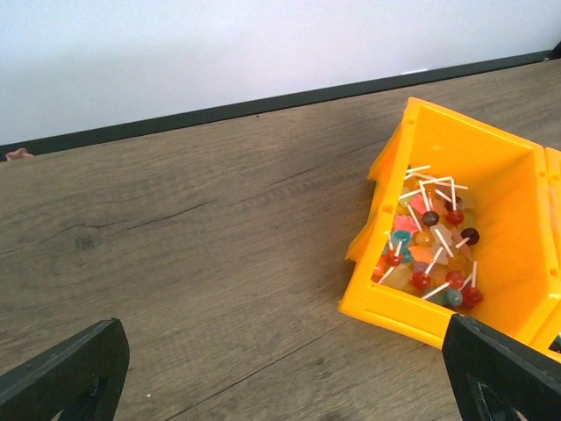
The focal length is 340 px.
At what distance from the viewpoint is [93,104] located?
1.014 feet

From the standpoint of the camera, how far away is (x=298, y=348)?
24.2 cm

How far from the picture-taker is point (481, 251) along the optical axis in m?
0.291

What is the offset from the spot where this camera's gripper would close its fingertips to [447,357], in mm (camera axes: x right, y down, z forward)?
(45, 5, 0)

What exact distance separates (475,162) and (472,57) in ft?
0.995

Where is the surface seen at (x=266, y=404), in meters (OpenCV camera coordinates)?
(-0.011, 0.124, 0.221)

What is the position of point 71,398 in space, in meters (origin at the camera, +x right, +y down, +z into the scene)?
(-0.045, 0.039, 0.072)

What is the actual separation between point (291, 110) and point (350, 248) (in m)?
0.170

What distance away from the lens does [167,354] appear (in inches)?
8.87

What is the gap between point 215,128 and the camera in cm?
33.4

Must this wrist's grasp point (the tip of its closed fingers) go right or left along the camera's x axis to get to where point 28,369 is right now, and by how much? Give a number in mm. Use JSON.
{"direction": "left", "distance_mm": 49}

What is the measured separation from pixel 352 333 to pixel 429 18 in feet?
1.231

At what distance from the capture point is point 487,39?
48.9cm

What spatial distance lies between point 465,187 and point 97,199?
1.048ft

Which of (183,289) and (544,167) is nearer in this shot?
(183,289)

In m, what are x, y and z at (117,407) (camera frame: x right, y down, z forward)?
(-0.101, 0.117, 0.205)

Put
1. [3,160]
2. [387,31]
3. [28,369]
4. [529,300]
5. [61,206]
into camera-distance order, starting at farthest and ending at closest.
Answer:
1. [387,31]
2. [3,160]
3. [61,206]
4. [529,300]
5. [28,369]

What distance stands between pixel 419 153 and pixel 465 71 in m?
0.280

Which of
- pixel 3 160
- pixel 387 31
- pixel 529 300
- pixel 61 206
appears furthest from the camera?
pixel 387 31

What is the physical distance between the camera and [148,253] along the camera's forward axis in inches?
10.17

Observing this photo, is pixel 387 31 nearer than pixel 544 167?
No

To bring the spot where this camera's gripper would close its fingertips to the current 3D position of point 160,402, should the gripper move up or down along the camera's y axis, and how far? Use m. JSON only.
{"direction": "down", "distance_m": 0.082}

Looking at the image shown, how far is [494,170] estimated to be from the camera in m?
0.302

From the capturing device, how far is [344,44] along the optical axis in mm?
381

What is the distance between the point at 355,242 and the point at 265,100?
21.1 cm

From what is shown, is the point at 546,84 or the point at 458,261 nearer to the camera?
the point at 458,261

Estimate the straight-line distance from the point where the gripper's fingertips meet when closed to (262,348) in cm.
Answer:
15.5
